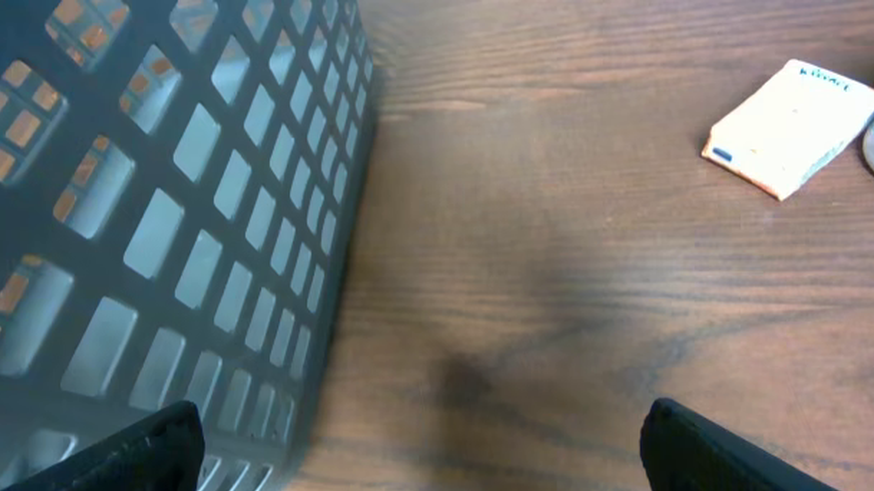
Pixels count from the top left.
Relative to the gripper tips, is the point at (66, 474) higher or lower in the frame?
In the frame, the point at (66, 474) appears lower than the gripper tips.

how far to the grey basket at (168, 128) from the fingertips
The gap is 11.1 centimeters.

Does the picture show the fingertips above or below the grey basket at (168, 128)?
The fingertips appear below the grey basket at (168, 128) in the picture.

